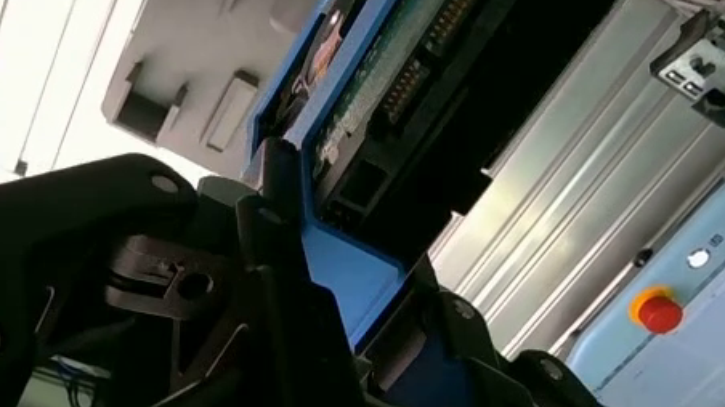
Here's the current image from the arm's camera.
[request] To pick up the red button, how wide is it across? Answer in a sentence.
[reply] For the red button, the width is 36 mm.
